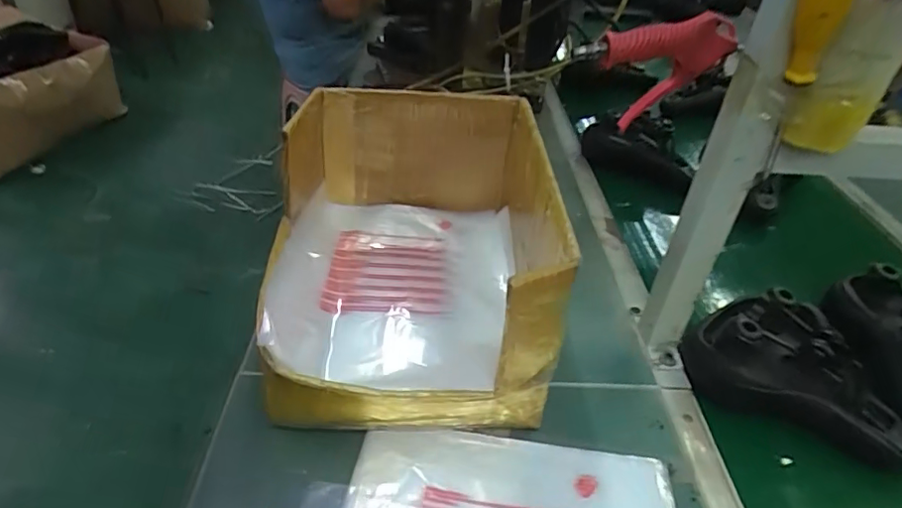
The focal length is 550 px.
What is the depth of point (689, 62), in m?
0.495
